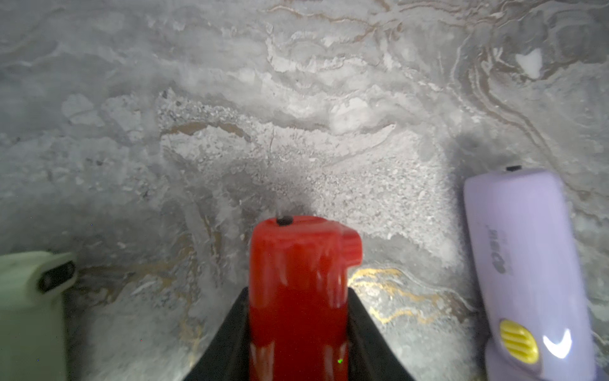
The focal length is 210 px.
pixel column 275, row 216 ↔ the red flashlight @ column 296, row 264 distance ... 0.041 m.
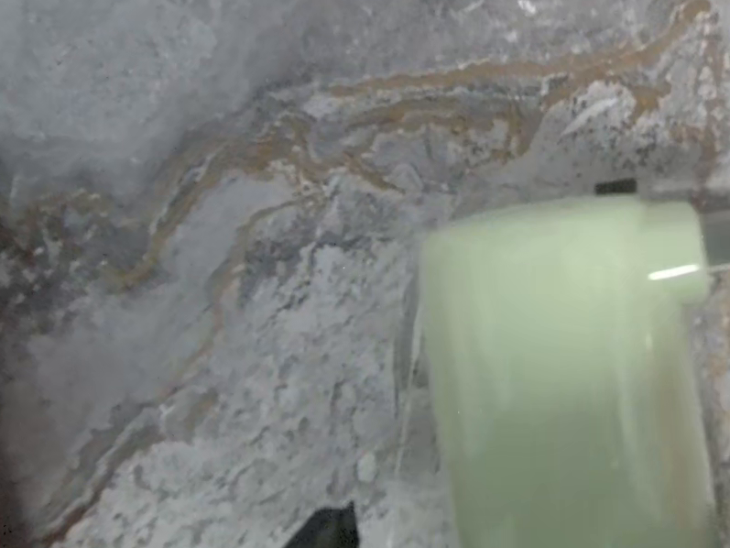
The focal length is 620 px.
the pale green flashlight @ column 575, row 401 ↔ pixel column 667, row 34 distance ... 0.055 m.
